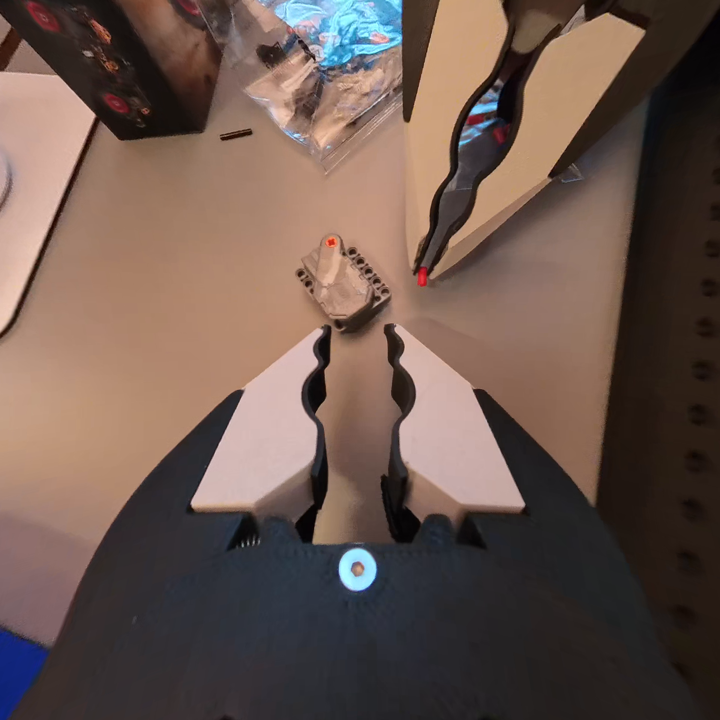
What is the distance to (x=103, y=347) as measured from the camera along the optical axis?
200 millimetres

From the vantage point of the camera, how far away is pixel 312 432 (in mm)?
79

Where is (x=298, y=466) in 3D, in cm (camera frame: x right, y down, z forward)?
(-1.4, 2.5, 7.0)

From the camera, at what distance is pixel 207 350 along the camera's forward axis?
193 mm

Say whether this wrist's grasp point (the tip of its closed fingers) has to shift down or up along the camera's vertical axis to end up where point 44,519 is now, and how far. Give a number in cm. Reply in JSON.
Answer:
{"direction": "down", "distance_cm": 11.1}

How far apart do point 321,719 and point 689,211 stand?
25.3 cm

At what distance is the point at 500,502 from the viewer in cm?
6.3

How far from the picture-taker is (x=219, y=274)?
203 mm

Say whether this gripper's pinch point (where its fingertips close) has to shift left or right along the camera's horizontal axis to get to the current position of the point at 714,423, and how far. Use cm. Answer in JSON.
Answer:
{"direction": "right", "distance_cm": 16.5}

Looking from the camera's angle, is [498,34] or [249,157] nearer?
[498,34]

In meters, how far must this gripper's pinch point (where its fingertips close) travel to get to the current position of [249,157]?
0.168

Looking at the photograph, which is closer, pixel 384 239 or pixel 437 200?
pixel 437 200

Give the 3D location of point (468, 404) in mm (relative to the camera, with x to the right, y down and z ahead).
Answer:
(32, 13, 88)

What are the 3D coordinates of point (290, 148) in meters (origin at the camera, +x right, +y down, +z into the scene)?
(-0.050, -0.152, 0.217)

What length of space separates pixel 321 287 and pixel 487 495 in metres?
0.135

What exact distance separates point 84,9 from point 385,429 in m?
0.275

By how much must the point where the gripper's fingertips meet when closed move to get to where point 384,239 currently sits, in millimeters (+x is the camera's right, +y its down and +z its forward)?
(16, -63, 45)

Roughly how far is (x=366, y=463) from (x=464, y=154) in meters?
0.209

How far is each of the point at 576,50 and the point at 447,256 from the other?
0.248 ft

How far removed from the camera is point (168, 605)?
4.5cm

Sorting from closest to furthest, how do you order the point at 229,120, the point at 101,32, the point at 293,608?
the point at 293,608 → the point at 101,32 → the point at 229,120

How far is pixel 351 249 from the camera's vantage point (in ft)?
0.595

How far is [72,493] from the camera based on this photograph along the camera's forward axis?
0.183 metres

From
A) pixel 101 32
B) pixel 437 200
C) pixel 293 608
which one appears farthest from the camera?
pixel 101 32

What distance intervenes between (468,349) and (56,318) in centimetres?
27.5

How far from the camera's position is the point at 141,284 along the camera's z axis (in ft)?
0.678

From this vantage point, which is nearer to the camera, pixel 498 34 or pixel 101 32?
pixel 498 34
